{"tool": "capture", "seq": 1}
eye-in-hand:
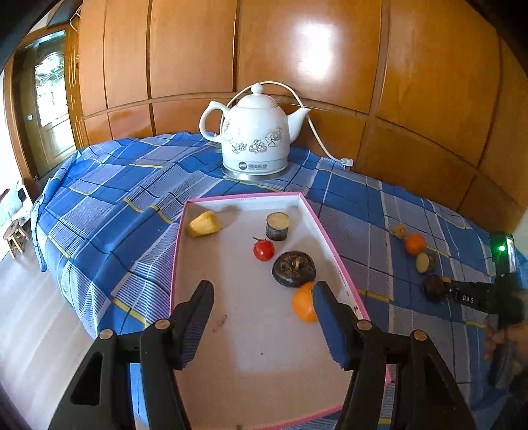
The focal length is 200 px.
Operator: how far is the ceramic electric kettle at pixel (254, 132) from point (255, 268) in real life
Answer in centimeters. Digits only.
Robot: 25.0
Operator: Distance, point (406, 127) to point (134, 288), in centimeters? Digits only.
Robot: 65.0
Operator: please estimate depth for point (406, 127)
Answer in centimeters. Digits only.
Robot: 37.2
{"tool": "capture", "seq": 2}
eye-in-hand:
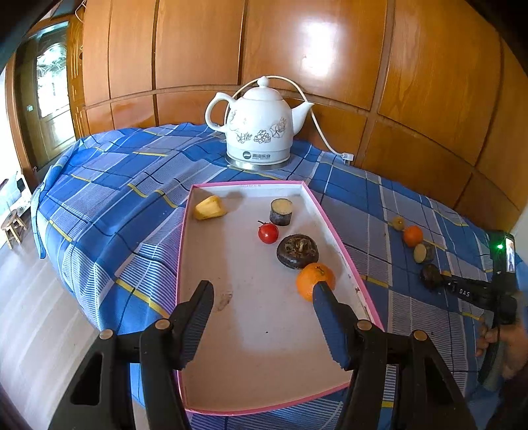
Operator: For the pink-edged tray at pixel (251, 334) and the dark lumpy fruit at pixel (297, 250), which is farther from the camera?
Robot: dark lumpy fruit
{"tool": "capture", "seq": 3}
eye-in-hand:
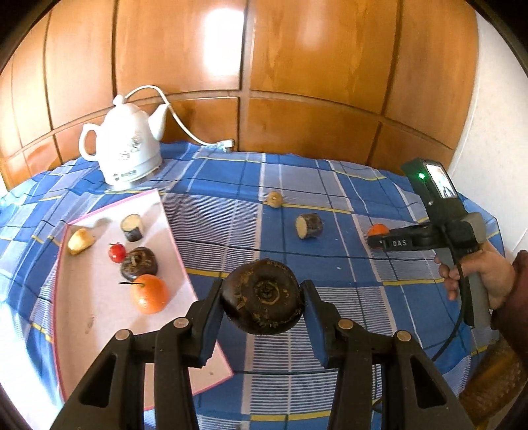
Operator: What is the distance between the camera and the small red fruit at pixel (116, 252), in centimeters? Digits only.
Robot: 21.1
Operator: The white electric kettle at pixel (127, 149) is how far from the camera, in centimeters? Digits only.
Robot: 30.6
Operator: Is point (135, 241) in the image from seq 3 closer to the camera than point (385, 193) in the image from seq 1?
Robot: Yes.
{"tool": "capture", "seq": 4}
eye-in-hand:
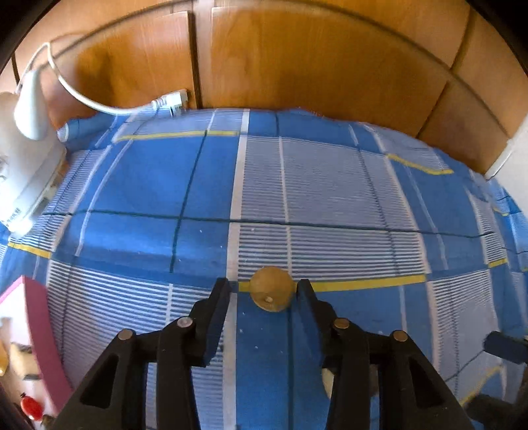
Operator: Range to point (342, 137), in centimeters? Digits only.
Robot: 21.2
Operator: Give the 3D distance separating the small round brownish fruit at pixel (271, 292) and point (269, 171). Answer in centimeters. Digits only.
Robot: 11.1
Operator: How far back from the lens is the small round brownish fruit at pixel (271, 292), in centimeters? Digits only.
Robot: 10.6
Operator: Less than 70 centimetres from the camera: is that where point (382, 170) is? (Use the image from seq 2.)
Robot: Yes.
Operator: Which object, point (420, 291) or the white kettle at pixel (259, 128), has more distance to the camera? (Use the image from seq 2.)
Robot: white kettle at pixel (259, 128)
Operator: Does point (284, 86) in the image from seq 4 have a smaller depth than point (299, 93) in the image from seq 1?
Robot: Yes.
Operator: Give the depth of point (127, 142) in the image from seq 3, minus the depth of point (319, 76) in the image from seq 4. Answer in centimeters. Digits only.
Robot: 9.3
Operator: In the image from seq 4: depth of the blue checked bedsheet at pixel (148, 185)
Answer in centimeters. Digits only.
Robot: 15.4
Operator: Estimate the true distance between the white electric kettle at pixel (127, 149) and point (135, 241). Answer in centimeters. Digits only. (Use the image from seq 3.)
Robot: 19.7
